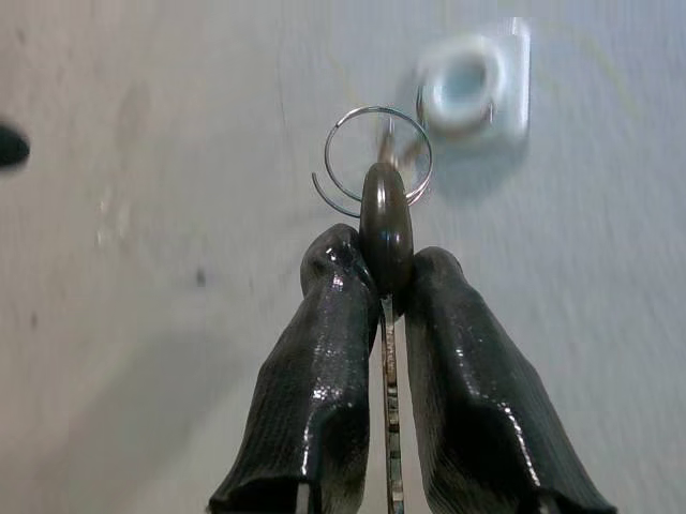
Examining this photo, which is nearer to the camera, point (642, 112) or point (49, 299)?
point (642, 112)

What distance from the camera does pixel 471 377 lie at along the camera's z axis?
61mm

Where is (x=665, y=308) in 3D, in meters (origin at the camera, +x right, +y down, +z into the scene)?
(0.085, 0.015, 0.115)

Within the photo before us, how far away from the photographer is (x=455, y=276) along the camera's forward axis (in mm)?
84

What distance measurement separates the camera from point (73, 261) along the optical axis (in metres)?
0.346

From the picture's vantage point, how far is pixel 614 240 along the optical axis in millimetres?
124

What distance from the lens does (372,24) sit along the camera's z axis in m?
0.188

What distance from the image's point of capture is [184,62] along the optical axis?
282 mm

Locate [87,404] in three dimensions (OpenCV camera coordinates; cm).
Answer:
(-17.3, 10.2, 29.3)

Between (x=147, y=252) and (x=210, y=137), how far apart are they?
0.281ft

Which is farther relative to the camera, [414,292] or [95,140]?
[95,140]

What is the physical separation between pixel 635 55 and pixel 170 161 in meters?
0.245

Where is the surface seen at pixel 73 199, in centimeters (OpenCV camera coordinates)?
(-23.0, -4.6, 36.8)

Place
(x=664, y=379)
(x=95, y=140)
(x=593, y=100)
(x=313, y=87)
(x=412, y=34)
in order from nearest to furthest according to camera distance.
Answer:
(x=664, y=379) < (x=593, y=100) < (x=412, y=34) < (x=313, y=87) < (x=95, y=140)

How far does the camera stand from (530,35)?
0.471ft

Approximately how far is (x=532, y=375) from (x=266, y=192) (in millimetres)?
169

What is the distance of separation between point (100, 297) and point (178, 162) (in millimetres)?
119

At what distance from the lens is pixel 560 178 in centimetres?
13.5

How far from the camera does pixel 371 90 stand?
0.593 ft

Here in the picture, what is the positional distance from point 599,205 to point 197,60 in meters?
0.246

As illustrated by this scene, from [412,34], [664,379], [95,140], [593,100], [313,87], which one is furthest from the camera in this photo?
[95,140]

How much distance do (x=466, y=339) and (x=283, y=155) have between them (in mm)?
162

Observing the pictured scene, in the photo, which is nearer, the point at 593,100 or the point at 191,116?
the point at 593,100
